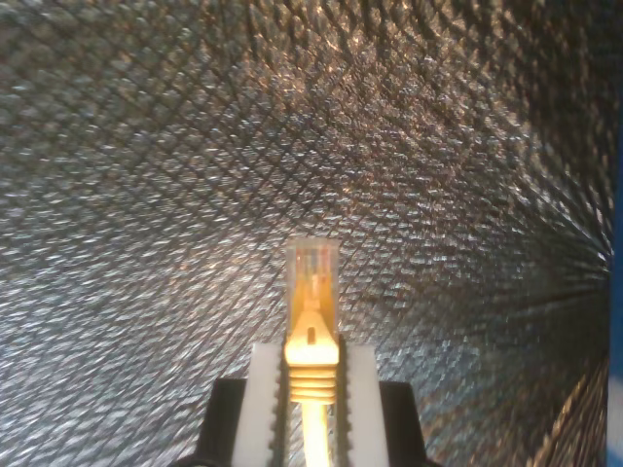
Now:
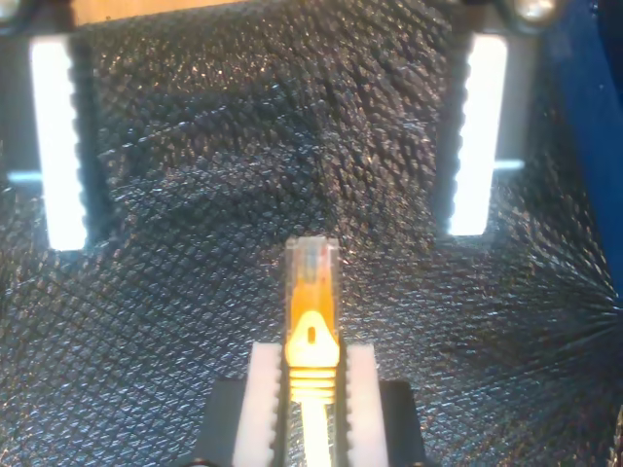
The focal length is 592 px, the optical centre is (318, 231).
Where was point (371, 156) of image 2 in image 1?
out of view
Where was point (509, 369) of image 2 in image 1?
[446, 331]
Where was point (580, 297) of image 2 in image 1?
[564, 250]
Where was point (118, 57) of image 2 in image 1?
out of view
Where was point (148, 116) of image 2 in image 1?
out of view
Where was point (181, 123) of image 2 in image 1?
out of view
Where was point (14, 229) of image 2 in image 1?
out of view
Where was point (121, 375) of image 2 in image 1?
out of view
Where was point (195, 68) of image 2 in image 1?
out of view
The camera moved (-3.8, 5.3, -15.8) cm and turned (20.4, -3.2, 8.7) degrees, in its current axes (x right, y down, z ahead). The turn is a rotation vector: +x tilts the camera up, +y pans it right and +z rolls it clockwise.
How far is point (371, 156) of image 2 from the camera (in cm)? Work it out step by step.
In image 1: out of view, so can't triangulate
Depth ≈ 46.2 cm
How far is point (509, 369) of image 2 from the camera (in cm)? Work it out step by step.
In image 1: (446, 331)
Lens distortion: small
Corrected for the turn = (446, 331) rotated by (-20.4, 3.2, -8.7) degrees = (534, 547)
Parallax in y = 547 − 369 = 178 px
Pixels from centre = 547 − 231 = 316 px
Depth = (focal length × move down − pixels from centre × move ahead) ÷ parallax = (592 × 5.3 − 316 × (-15.8)) ÷ 178 = (3137.6 − (-4992.8)) ÷ 178 = 8130.4 ÷ 178 = 45.7 cm
